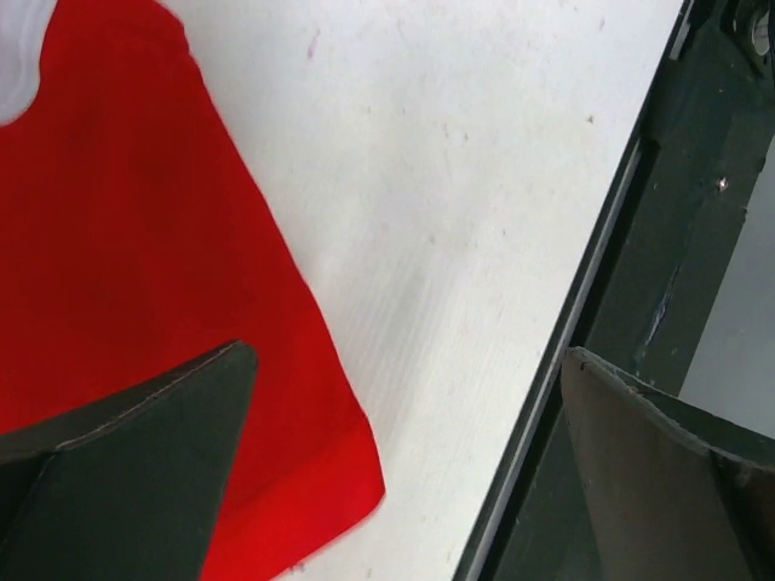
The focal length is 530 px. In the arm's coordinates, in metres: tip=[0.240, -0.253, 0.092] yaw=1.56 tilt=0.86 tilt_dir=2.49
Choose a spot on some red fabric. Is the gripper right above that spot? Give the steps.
Red fabric: at (103, 260)
Going straight down, the gripper lands at: (303, 301)
Gap right in the picture ≈ -0.068 m
Gap up in the picture ≈ 0.023 m
Picture right, in the arm's axes = (cos(yaw), sin(yaw)) = (cos(1.56), sin(1.56)) = (0.011, 1.000)
Picture up, in the arm's axes = (-sin(yaw), cos(yaw)) = (-1.000, 0.011)
Move = gap right * picture right + gap up * picture up = -0.068 * (0.011, 1.000) + 0.023 * (-1.000, 0.011) = (-0.024, -0.068) m
Goal = tip + move = (0.240, -0.253) + (-0.024, -0.068) = (0.216, -0.321) m
Distance to move = sqrt((-0.024)^2 + (-0.068)^2) = 0.072 m
Lined up (within 0.02 m)? 0.072 >= 0.02, so no
